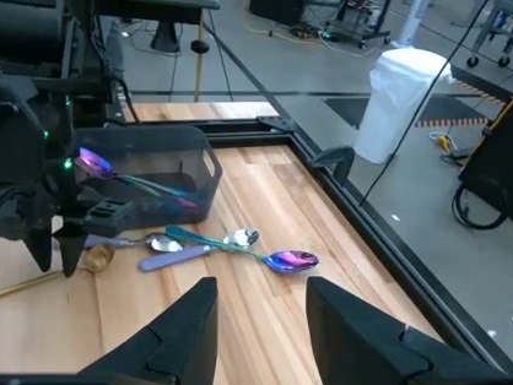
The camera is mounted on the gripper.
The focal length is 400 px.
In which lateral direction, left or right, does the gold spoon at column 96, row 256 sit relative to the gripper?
left
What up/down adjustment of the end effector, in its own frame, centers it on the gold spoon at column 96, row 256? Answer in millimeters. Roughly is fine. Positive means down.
153
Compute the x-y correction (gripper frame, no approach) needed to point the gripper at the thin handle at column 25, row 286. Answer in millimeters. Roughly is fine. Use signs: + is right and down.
[-245, 169]
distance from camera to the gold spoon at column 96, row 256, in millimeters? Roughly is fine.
485
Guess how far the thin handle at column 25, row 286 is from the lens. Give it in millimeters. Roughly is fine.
448
